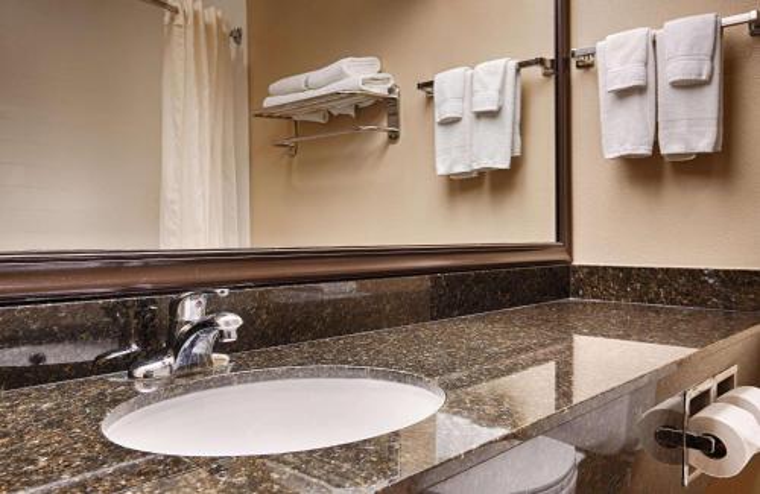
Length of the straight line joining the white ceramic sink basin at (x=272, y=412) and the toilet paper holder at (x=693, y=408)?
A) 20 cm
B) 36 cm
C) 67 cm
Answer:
C
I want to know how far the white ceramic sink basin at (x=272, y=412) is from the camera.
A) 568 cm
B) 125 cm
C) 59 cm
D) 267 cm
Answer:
B
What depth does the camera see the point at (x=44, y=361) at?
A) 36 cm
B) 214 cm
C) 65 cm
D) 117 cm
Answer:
D
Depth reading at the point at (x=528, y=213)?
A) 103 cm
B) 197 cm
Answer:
B
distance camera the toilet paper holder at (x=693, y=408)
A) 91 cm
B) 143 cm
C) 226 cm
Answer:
B
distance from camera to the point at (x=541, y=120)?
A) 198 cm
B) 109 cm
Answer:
A
